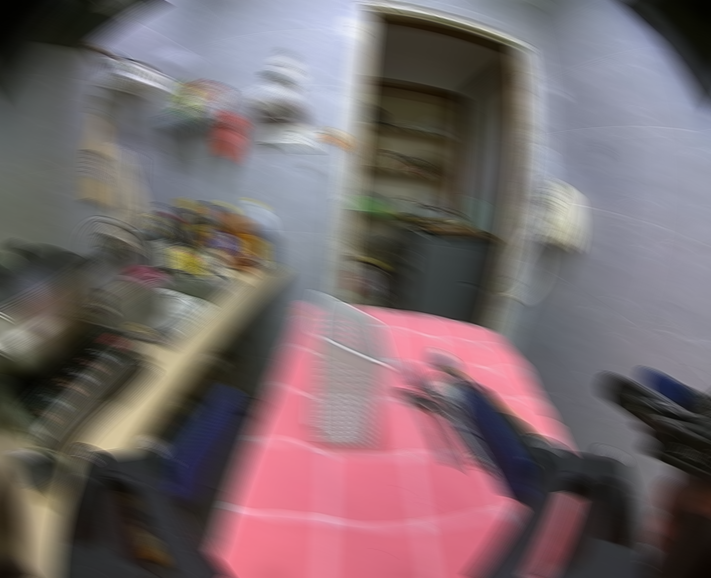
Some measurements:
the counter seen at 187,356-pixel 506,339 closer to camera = The counter seen at 187,356.
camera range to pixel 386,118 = 187.7 cm.
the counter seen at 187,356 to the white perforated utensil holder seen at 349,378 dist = 35.3 cm.
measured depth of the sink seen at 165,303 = 78.0 cm.
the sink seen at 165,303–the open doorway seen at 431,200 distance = 198.6 cm.
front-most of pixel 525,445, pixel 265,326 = Pixel 525,445.
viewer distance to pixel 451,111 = 172.4 cm.
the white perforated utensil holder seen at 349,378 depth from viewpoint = 27.7 cm.
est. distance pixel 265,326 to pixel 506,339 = 110.8 cm.
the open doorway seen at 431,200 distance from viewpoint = 202.6 cm.
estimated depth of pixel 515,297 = 97.4 cm.
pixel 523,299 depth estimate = 104.5 cm.
